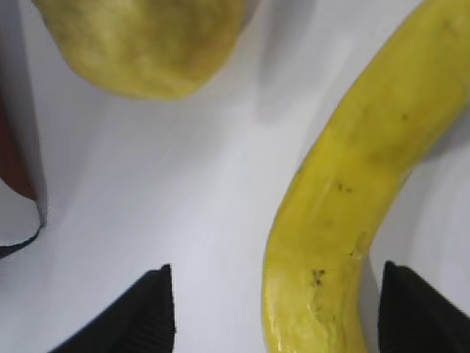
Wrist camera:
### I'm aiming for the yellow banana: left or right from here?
right

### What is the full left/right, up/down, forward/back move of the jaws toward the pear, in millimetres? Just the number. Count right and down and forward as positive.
[-37, -58, 44]

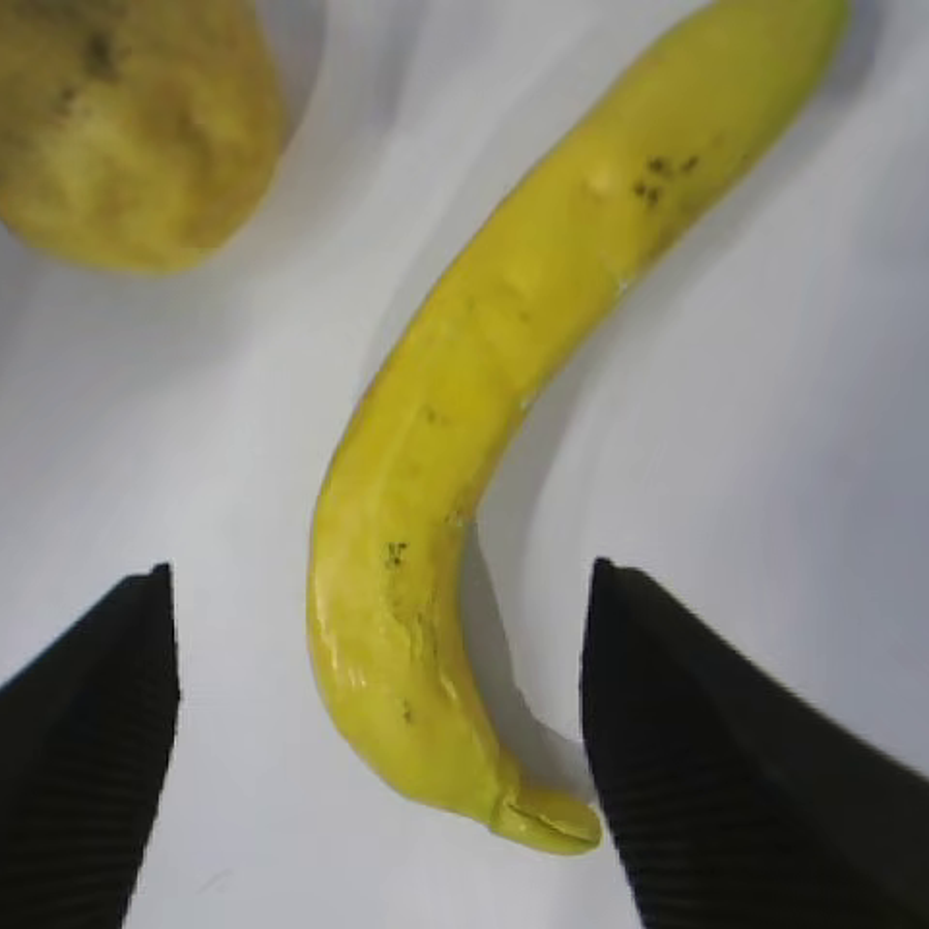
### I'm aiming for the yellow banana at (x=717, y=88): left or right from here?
right

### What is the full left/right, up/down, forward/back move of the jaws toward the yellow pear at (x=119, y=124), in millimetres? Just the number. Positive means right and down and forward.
[-46, -51, 88]

